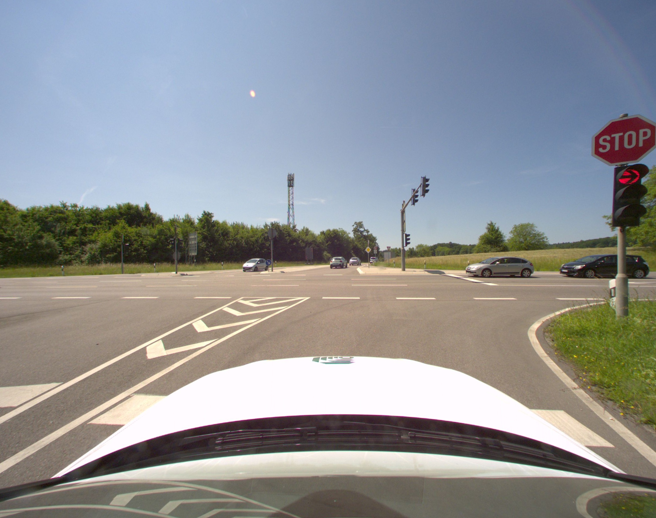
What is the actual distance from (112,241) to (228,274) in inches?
1218

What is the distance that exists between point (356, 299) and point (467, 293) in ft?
16.7

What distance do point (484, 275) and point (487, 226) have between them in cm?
7044

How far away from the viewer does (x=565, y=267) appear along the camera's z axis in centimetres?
1799

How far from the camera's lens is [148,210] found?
169 ft

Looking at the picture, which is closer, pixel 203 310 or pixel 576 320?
pixel 576 320

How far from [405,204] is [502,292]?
13252 millimetres

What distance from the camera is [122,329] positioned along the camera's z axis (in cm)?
577

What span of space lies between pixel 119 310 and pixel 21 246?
46.2 m

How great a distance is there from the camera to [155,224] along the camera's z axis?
164 feet

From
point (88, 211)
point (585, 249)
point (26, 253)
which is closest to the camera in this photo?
point (26, 253)

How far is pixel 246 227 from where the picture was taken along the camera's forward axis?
207ft

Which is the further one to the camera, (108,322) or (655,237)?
(655,237)

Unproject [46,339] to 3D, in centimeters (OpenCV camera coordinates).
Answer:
(-569, 161, 519)

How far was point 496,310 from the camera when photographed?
7.50 meters

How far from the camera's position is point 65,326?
242 inches

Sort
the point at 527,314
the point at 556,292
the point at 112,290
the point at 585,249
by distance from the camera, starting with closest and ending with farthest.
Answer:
the point at 527,314 < the point at 556,292 < the point at 112,290 < the point at 585,249

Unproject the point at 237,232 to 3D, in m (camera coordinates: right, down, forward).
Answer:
(-19.25, -5.63, 54.16)

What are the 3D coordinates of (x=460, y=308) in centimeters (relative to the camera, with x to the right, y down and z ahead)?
(413, 152, 787)

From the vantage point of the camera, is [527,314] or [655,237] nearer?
[527,314]

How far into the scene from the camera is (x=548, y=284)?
1381 centimetres

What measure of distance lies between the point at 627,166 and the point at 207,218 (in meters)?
55.5

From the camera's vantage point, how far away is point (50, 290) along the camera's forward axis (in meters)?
13.9
